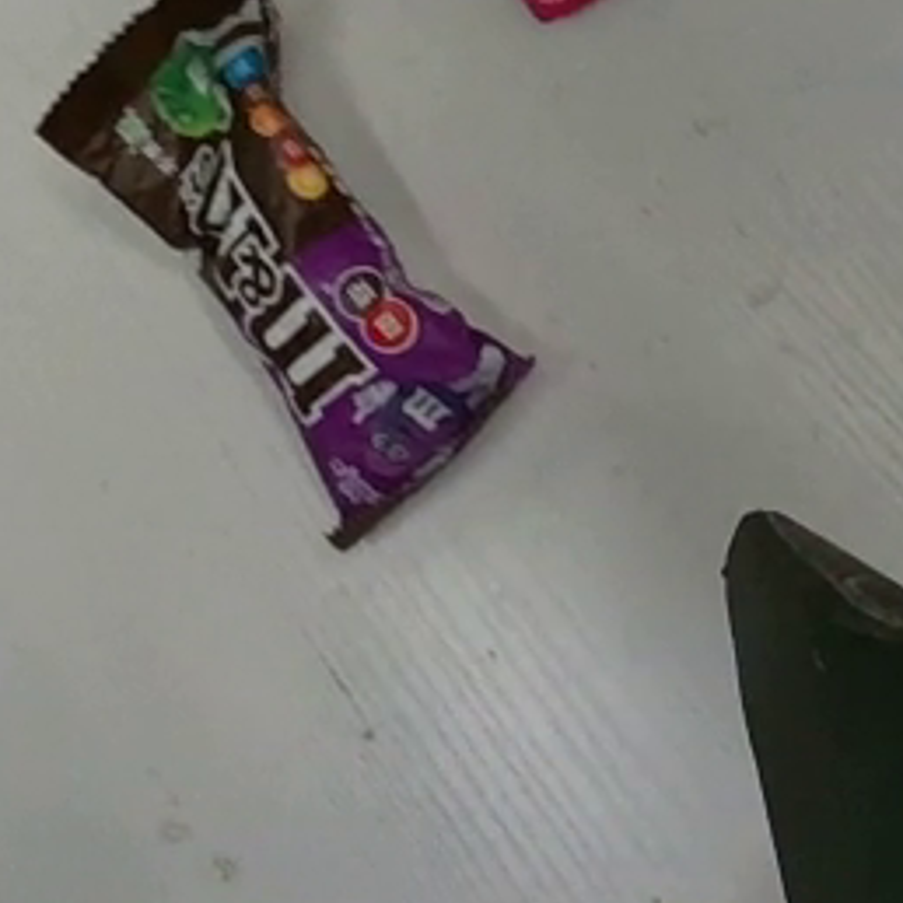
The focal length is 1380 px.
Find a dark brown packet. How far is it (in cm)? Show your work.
Pixel: (302, 295)
Edge pixels: (127, 22), (446, 465)
Size in pixels = √((446 - 127)² + (465 - 22)²) = 546 px
Real size ≈ 12.2 cm
Distance = focal length · real size / size in pixels = 1380 · 12.2 / 546 = 30.8 cm
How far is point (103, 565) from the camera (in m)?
0.338
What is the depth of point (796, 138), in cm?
29.7
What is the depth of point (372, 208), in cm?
32.4
